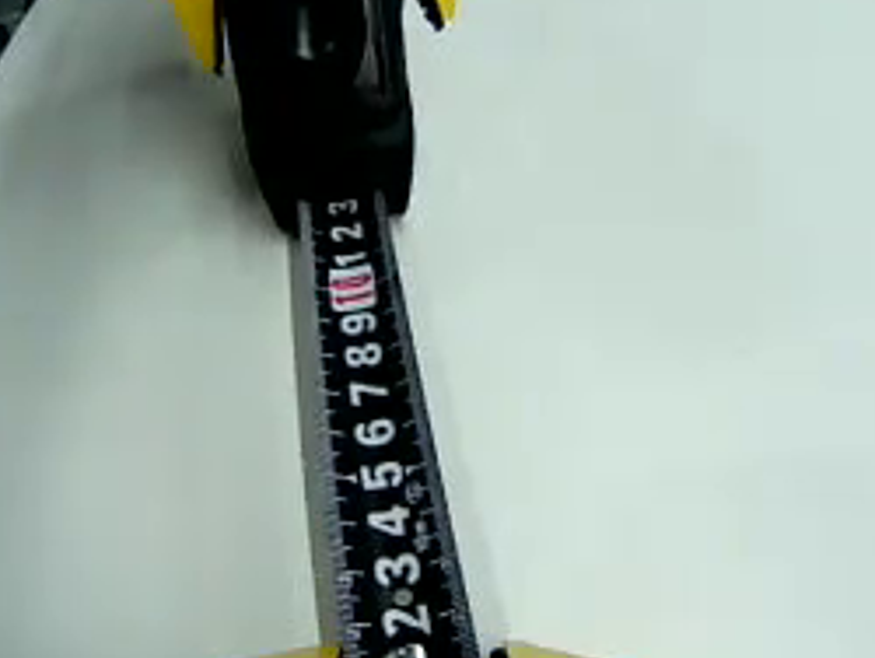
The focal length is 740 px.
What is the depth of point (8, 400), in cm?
17.4
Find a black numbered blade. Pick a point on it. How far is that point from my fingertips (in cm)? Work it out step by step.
Where the fingertips would meet: pixel (419, 639), depth ≈ 12.5 cm
Black numbered blade: pixel (376, 474), depth ≈ 13.9 cm
Ahead = object depth - fingertip depth = 13.9 - 12.5 = 1.4 cm
Right of the fingertips ≈ -0.8 cm
Down from the fingertips ≈ -2.9 cm
Total distance = sqrt(ahead^2 + right^2 + down^2) = sqrt(1.4^2 + (-0.8)^2 + (-2.9)^2) = 3.3 cm
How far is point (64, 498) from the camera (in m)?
0.154
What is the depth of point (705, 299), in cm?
18.1
